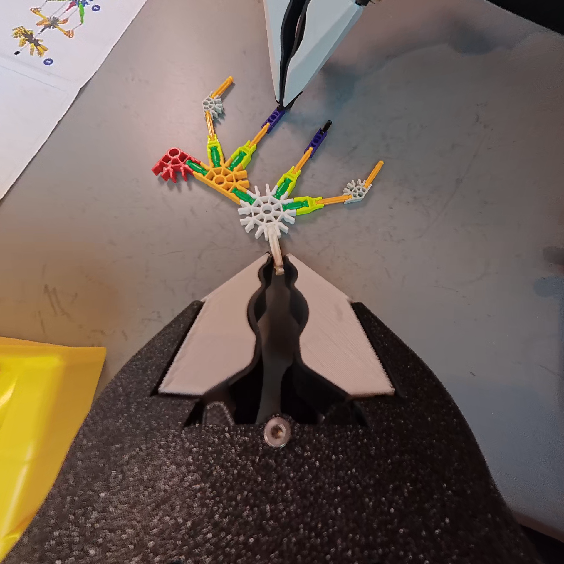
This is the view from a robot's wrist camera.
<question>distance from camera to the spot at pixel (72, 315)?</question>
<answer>146 mm</answer>
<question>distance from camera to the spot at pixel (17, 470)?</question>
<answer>85 mm</answer>
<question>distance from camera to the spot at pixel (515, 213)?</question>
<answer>164 mm</answer>
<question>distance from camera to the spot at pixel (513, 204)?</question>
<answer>166 mm</answer>
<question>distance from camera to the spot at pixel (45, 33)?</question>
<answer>186 mm</answer>
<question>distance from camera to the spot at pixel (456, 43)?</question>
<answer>192 mm</answer>
